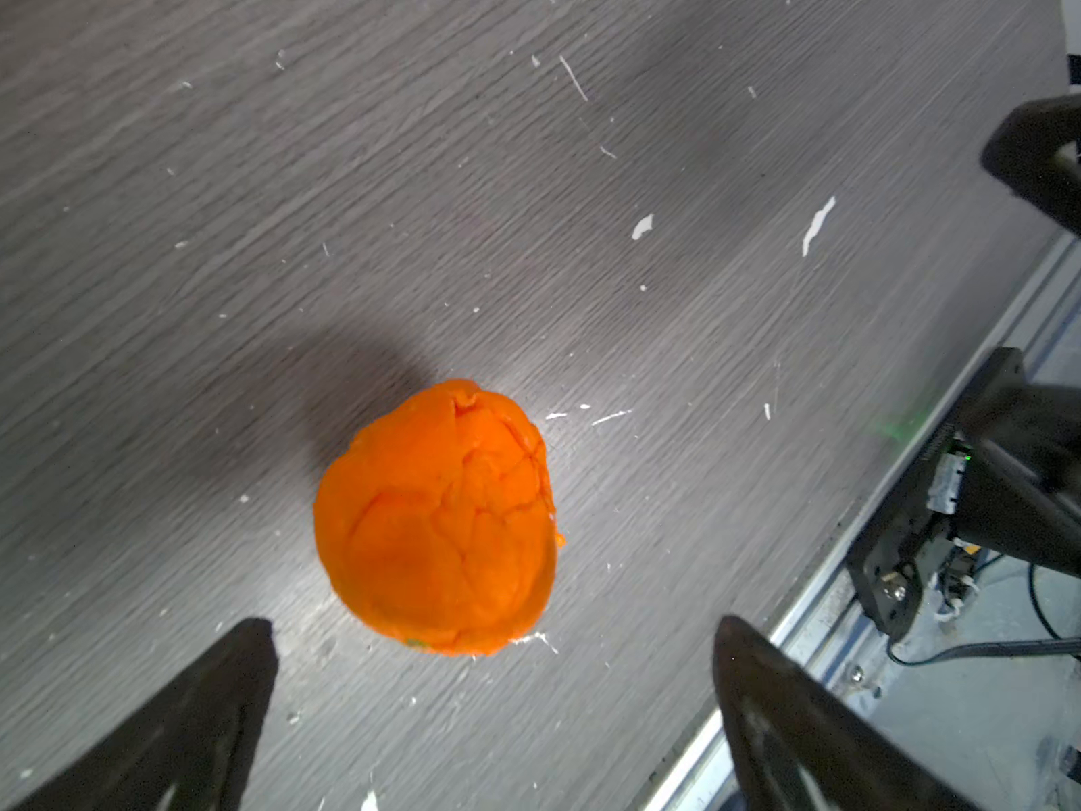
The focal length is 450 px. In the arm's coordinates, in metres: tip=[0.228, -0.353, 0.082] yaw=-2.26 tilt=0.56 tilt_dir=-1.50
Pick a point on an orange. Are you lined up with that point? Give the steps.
Orange: at (432, 511)
Where the gripper would land: (481, 646)
Gap right in the picture ≈ -0.010 m
Gap up in the picture ≈ 0.028 m
Picture right, in the arm's axes = (cos(yaw), sin(yaw)) = (cos(-2.26), sin(-2.26)) = (-0.636, -0.772)
Picture up, in the arm's axes = (-sin(yaw), cos(yaw)) = (0.772, -0.636)
Move = gap right · picture right + gap up · picture up = -0.010 · (-0.636, -0.772) + 0.028 · (0.772, -0.636) = (0.028, -0.010) m
Goal = tip + move = (0.228, -0.353) + (0.028, -0.010) = (0.256, -0.363) m
Length of the move = √(0.028² + (-0.010)²) = 0.030 m
Lined up (within 0.02 m)? 0.030 ≥ 0.02, so no
